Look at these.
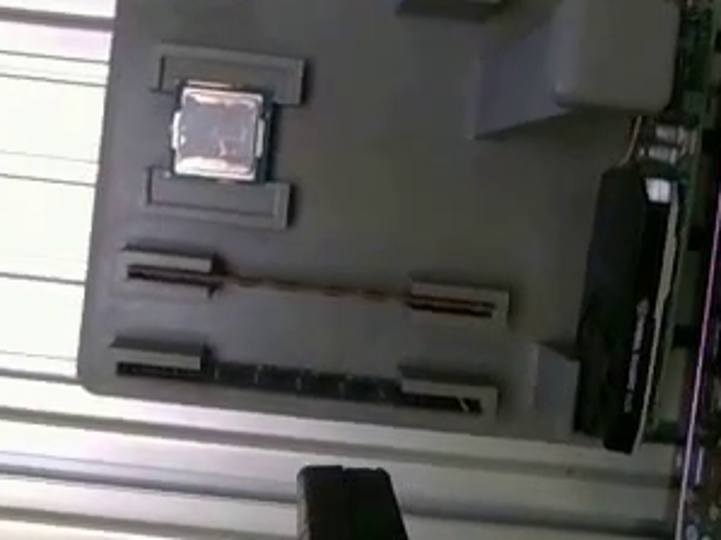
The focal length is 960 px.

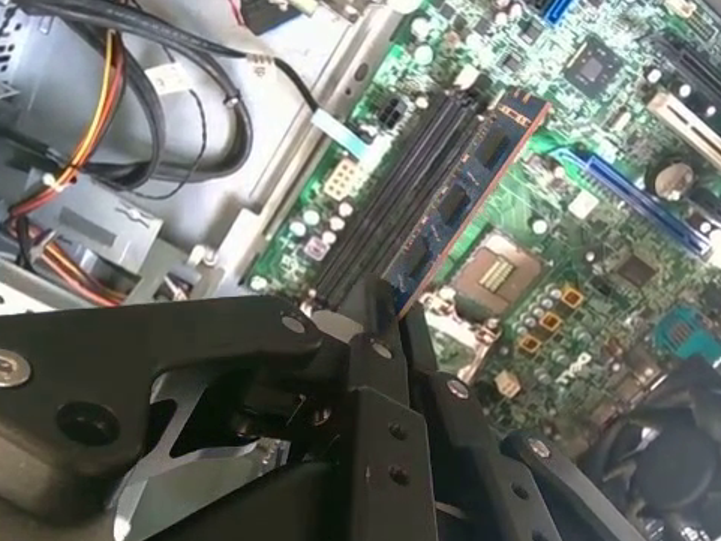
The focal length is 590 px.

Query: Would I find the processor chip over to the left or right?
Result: right
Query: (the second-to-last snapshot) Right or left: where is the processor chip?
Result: left
